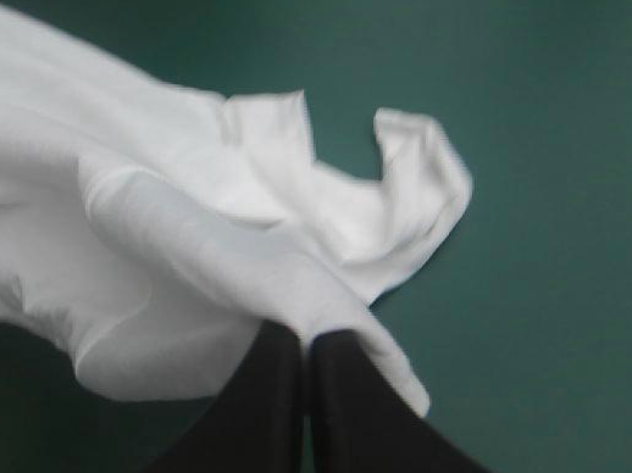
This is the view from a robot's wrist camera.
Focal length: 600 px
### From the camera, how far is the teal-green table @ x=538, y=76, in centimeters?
About 52.2 centimeters.

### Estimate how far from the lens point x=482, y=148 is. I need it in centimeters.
Maybe 49.8 centimeters.

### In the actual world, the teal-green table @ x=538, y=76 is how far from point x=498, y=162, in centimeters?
Roughly 9.4 centimeters.

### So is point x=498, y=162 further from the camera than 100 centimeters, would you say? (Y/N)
N.

